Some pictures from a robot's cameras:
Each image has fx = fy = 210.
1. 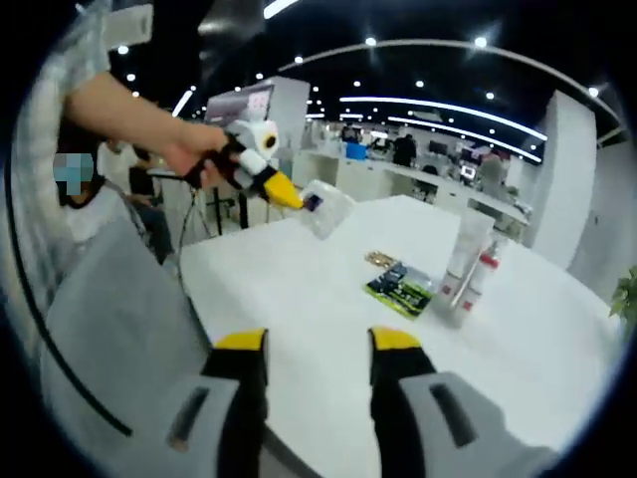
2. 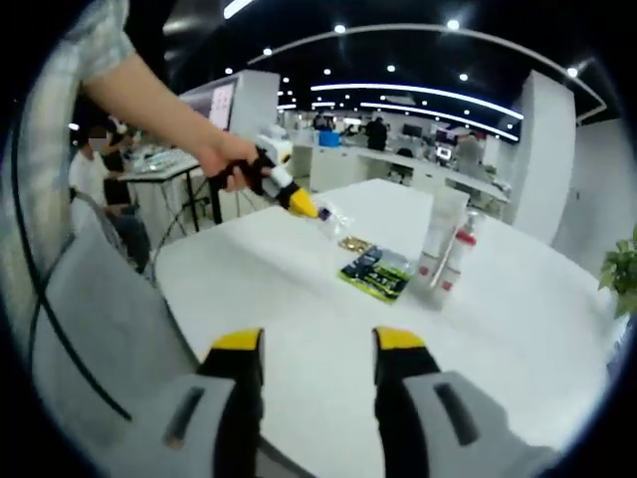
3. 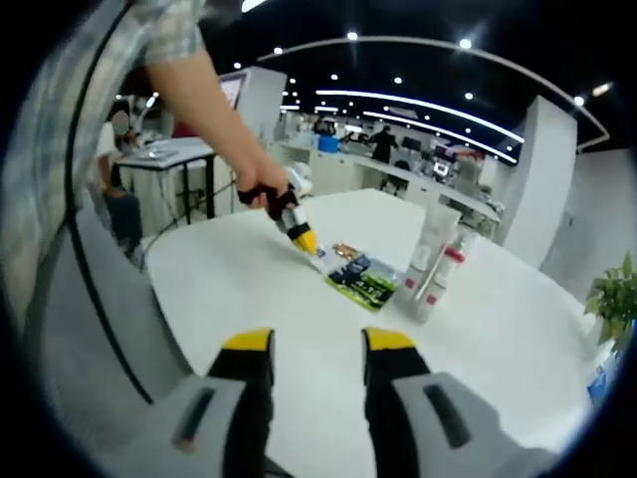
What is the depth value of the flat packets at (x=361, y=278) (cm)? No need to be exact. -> 39
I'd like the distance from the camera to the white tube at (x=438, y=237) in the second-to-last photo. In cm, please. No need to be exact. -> 28
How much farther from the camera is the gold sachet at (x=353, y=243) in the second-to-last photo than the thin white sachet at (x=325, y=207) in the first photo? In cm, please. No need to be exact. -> 24
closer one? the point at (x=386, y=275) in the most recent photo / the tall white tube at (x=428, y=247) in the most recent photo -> tall white tube at (x=428, y=247) in the most recent photo
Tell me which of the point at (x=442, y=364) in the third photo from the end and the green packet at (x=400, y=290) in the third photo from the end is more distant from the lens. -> green packet at (x=400, y=290) in the third photo from the end
